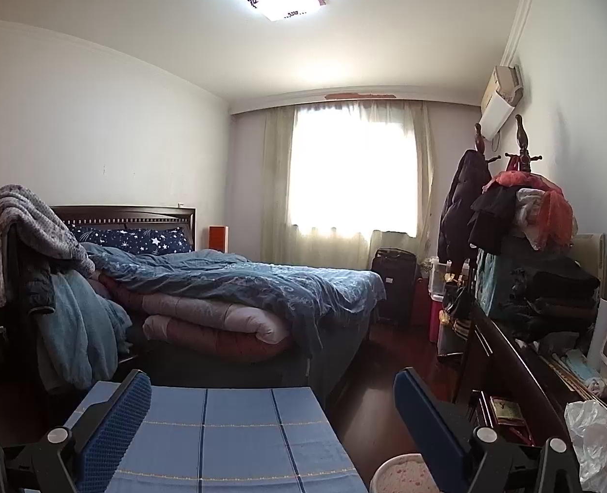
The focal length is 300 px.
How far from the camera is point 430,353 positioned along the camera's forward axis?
85.89 inches

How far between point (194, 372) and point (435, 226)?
113.57 inches

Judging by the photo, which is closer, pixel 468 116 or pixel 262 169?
pixel 468 116

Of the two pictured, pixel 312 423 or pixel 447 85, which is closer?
pixel 312 423

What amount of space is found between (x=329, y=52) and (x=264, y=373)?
2.78m

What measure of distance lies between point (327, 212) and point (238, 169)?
1.33 m

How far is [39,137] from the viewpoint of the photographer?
1489 millimetres

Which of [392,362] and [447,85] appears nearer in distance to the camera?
[392,362]

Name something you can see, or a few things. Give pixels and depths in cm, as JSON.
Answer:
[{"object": "dark desk", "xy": [513, 366], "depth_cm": 66.8}, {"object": "pink speckled wastebasket", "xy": [407, 492], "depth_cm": 52.9}]

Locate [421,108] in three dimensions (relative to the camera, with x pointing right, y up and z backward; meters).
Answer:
(1.380, 1.623, -3.015)

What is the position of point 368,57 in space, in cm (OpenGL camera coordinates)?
(66.5, 183.4, -241.5)

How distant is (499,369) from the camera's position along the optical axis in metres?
0.90

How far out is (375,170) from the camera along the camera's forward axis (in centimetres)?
323.9

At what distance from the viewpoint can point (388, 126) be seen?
10.385ft

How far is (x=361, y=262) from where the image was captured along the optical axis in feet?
10.90

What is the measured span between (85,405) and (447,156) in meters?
3.54

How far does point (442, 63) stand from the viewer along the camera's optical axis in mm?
2213

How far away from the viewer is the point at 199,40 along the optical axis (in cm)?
211.2
